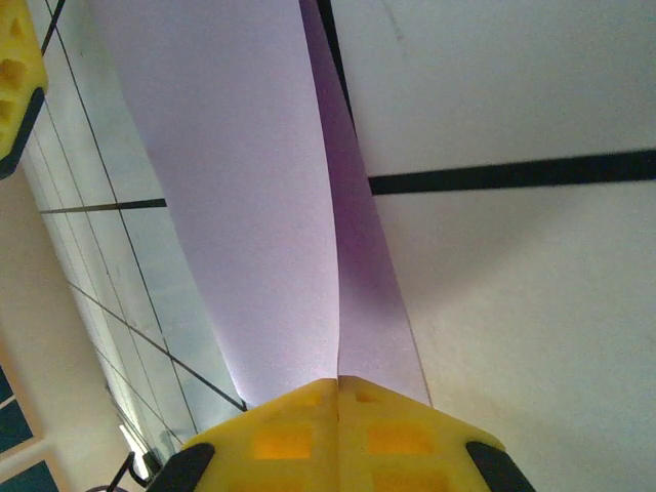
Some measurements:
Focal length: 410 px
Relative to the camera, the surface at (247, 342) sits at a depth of 15.7 cm.
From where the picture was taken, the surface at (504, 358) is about 7.4 cm away.
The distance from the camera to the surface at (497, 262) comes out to 6.8 cm.
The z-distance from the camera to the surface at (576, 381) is 6.5 cm.
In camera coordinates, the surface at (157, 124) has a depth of 15.5 cm.
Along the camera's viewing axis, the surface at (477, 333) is 7.6 cm out.
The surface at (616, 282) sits 5.6 cm from the camera.
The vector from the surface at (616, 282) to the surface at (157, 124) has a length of 15.4 cm.
